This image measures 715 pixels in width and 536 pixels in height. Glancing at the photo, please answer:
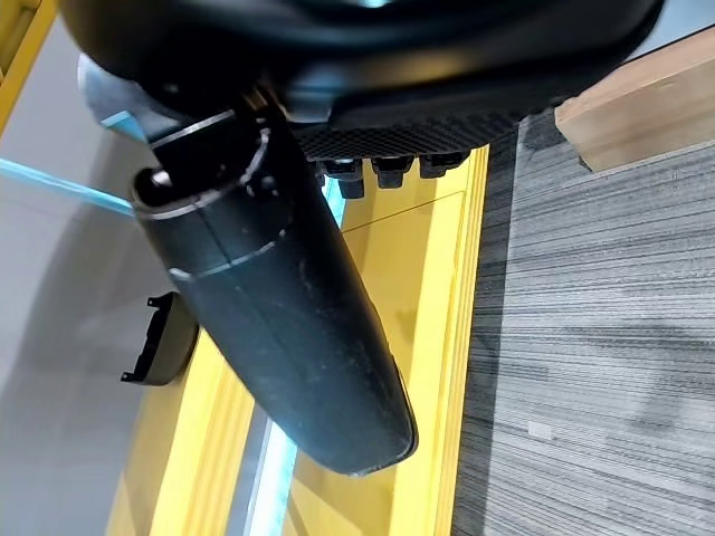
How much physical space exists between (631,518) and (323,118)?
73.9cm

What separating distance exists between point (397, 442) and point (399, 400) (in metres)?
0.011

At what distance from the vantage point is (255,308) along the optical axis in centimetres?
5.9

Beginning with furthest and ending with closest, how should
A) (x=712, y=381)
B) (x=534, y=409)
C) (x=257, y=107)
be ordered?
1. (x=534, y=409)
2. (x=712, y=381)
3. (x=257, y=107)

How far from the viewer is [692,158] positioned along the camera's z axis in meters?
0.573

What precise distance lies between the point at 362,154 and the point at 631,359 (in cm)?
69.3

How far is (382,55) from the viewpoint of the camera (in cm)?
4.8

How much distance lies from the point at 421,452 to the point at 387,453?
18.89 inches

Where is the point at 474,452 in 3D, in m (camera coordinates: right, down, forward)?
(0.261, 0.390, 0.745)

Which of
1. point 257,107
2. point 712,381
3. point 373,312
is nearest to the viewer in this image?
point 257,107

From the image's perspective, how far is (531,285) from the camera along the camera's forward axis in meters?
0.749

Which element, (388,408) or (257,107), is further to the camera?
(388,408)

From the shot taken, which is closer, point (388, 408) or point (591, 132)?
point (388, 408)

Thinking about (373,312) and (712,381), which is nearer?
(373,312)

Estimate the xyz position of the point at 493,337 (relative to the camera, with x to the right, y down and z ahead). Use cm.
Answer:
(32.0, 14.3, 78.7)

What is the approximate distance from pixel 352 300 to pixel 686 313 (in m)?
0.697

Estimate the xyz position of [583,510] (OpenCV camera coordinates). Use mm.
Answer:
(382, 393, 561)

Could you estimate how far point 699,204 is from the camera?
0.548 meters

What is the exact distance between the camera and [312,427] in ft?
0.246

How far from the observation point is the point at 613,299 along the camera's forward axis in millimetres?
614

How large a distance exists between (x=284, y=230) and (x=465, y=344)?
0.529m

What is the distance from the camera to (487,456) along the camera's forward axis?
0.720 m

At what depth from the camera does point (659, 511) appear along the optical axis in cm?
48.5
